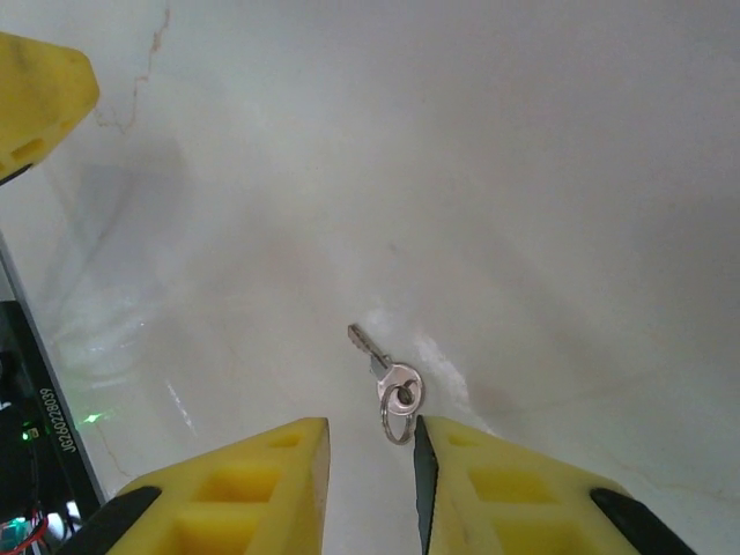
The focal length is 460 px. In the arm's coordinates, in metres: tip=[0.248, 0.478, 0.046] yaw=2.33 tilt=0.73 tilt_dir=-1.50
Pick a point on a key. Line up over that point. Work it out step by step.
Key: at (389, 377)
Where the gripper would land: (441, 403)
Error right in the picture ≈ -0.016 m
Error up in the picture ≈ 0.005 m
Picture right, in the arm's axes = (cos(yaw), sin(yaw)) = (cos(2.33), sin(2.33)) = (-0.688, 0.725)
Picture up, in the arm's axes = (-sin(yaw), cos(yaw)) = (-0.725, -0.688)
Move = error right × picture right + error up × picture up = -0.016 × (-0.688, 0.725) + 0.005 × (-0.725, -0.688) = (0.007, -0.015) m
New position = tip + move = (0.248, 0.478) + (0.007, -0.015) = (0.255, 0.463) m
Length of the move = √(0.007² + (-0.015)²) = 0.017 m
Already lined up (within 0.02 m)? 0.017 < 0.02, so yes
